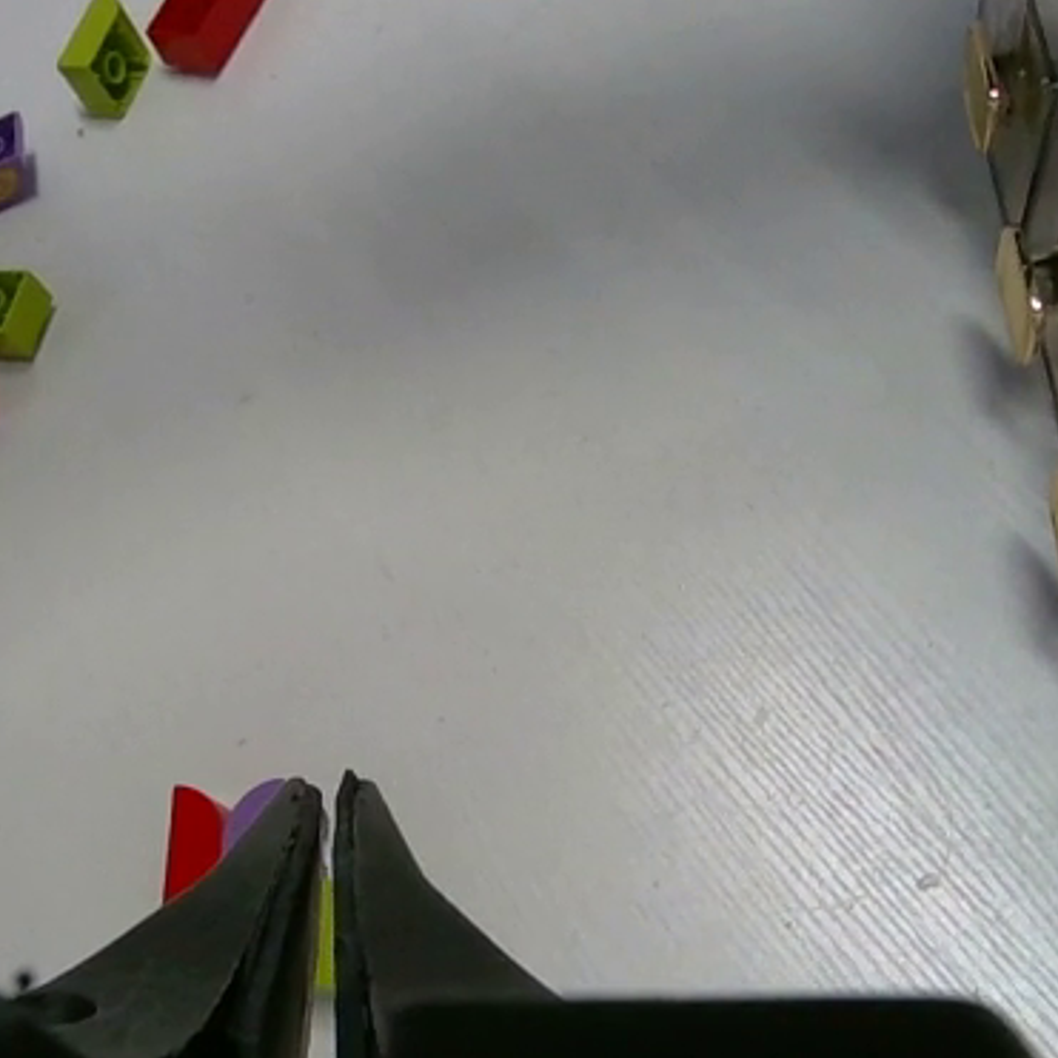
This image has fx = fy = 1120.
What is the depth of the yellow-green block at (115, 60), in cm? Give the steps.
True size ≈ 3.7 cm
Endpoints: (71, 36), (143, 76)
Size in the image = √((143 - 71)² + (76 - 36)²) = 82 px
Depth = focal length · true size / size in the image = 1120 · 3.7 / 82 = 50.5 cm
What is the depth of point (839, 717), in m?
0.330
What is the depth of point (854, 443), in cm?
35.7
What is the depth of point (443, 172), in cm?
45.3
